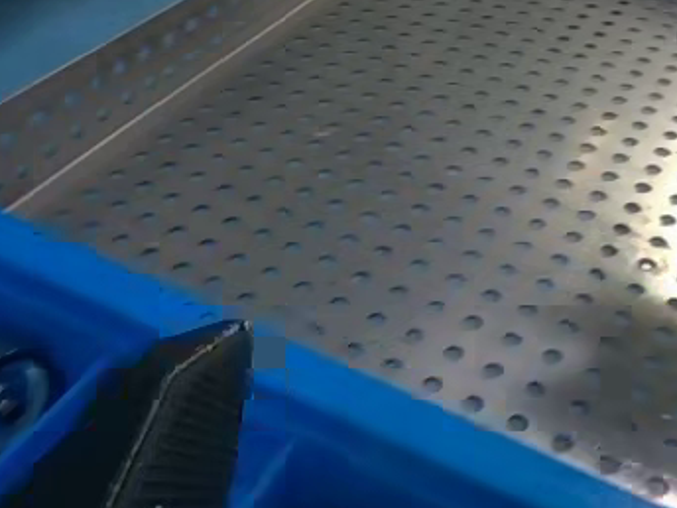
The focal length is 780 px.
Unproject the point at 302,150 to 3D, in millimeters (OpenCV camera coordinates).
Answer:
(-15, -45, 340)

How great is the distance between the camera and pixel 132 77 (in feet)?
1.159

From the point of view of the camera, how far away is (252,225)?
0.999ft

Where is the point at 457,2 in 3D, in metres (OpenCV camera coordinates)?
(0.068, -0.143, 0.439)

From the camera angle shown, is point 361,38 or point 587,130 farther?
point 361,38

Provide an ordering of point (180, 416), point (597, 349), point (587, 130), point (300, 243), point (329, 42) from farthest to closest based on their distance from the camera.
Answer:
point (329, 42) → point (587, 130) → point (300, 243) → point (597, 349) → point (180, 416)

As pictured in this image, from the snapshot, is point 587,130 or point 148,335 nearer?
point 148,335

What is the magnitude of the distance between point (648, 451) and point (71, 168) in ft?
0.824

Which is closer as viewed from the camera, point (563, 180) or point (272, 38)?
point (563, 180)

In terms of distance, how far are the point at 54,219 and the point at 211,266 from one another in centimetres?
7.0

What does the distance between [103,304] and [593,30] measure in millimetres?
320

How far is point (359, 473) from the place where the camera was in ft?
0.578

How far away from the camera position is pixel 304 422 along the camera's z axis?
177 mm

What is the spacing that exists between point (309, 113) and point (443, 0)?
0.135 m

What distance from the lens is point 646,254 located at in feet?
0.934

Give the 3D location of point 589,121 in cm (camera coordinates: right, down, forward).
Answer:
(11.6, -6.2, 35.0)

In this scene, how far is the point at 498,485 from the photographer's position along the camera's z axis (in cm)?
15.5

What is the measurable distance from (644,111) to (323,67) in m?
0.158

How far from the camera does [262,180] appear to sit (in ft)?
1.068

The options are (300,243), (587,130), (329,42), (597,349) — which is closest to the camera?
(597,349)

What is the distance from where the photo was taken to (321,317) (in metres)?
0.267

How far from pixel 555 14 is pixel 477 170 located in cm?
15.5

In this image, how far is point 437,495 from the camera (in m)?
0.165
